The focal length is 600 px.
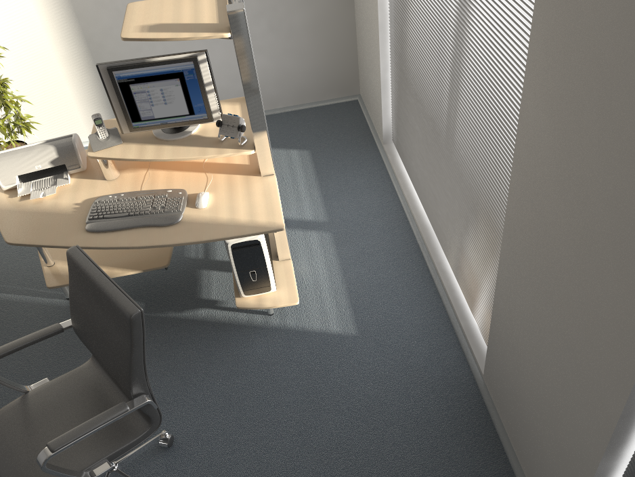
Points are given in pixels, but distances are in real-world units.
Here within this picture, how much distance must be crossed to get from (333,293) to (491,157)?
1321 mm

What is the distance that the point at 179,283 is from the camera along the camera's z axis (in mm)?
3542

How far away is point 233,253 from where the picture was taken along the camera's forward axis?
2.98 m

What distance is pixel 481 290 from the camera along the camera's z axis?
2.80 meters

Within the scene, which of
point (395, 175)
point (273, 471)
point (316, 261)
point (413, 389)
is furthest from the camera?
point (395, 175)

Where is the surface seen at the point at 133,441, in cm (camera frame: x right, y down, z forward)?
(-69, 76, 225)

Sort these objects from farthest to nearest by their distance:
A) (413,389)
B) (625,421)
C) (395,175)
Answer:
(395,175) > (413,389) > (625,421)

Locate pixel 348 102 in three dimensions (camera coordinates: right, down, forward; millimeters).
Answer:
(256, -1101, 4866)

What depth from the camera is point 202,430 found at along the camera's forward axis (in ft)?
9.21

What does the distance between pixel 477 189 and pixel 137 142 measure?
169 cm

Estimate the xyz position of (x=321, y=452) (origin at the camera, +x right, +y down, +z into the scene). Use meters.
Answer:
(0.02, 0.95, 2.66)

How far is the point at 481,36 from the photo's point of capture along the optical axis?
2217 mm

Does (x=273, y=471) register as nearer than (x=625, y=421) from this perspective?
No

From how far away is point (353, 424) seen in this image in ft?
9.01

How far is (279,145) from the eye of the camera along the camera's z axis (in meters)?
4.52

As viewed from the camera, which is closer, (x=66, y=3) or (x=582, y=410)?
(x=582, y=410)

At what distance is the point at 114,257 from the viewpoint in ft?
11.0

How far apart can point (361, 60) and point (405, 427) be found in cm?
288

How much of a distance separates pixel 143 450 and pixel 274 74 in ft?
9.86

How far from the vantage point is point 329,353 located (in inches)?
120

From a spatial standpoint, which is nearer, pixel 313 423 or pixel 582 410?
pixel 582 410

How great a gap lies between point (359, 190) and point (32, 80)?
2535 mm

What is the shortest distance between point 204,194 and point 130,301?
965 mm
